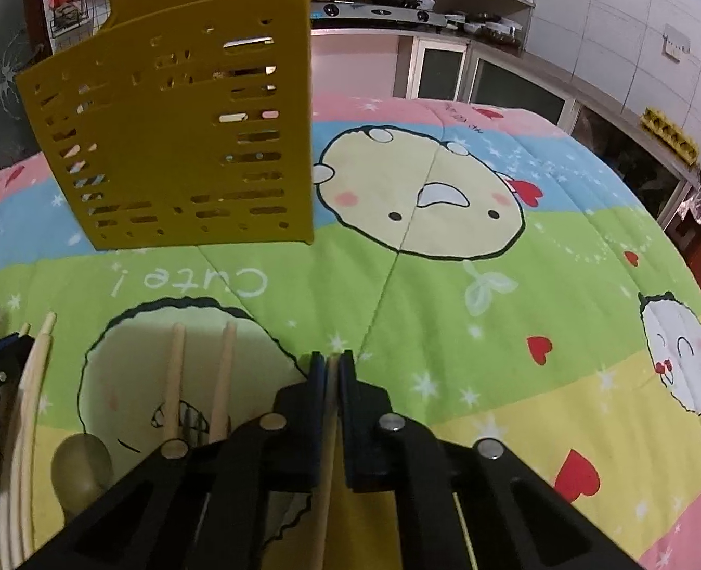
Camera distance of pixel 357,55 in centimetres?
~94.9 cm
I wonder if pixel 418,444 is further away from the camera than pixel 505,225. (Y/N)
N
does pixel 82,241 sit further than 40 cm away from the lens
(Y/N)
N
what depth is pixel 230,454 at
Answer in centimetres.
~6.0 cm
